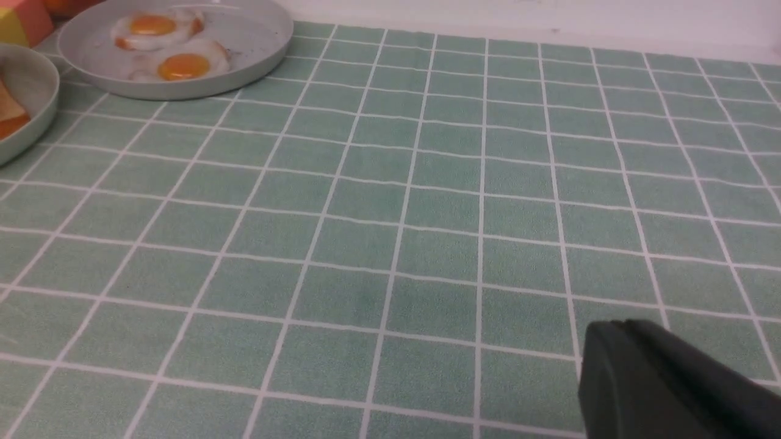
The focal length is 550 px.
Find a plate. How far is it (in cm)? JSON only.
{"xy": [248, 23], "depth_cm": 52.0}
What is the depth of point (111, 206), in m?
0.34
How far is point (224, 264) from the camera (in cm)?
30.4
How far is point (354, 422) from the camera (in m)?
0.24
